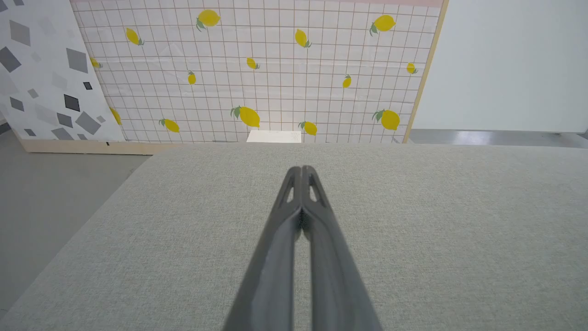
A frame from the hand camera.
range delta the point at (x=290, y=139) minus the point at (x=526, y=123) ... -8.1 inches
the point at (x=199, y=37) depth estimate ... 31.0 inches
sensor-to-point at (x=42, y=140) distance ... 40.6 inches
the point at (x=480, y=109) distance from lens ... 43.2 inches
